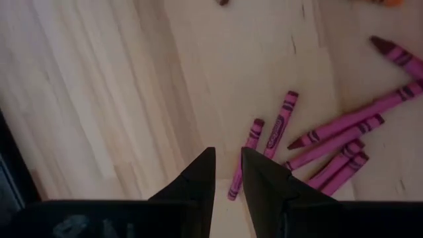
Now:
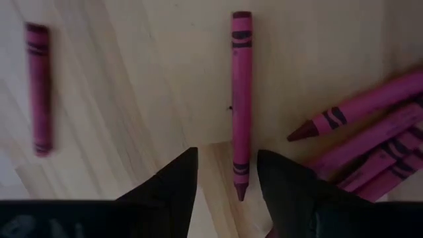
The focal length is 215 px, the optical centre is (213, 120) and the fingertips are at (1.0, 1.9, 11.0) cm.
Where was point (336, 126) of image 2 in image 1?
[314, 141]
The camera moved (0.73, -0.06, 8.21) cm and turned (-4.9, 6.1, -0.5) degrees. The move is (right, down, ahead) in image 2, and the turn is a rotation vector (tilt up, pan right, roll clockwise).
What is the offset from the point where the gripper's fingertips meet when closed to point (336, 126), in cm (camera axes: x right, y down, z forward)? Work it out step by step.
Same point in image 1: (314, 141)
Lens distortion: small
Corrected for the turn = (314, 141) rotated by (4.9, -6.1, 0.5) degrees = (287, 123)
Parallax in x = 287 − 336 = -49 px
Pixels from centre = 287 − 213 = 74 px
Depth = (focal length × move right − pixels from centre × move ahead) ÷ parallax = (215 × 0.73 − 74 × 8.21) ÷ (-49) = (156.95 − 607.54) ÷ (-49) = -450.59 ÷ (-49) = 9.2 cm
Right of the camera = (x − centre x) × depth ÷ focal length = (336 − 213) × 9.2 ÷ 215 = 5.3 cm
Down from the camera = (y − centre y) × depth ÷ focal length = (126 − 120) × 9.2 ÷ 215 = 0.3 cm
From the fingertips = (right, down, depth) − fingertips = (5.3, 0.3, 9.2) − (1.0, 1.9, 11.0) = (4.3, -1.6, -1.8) cm
Between the fingers? no
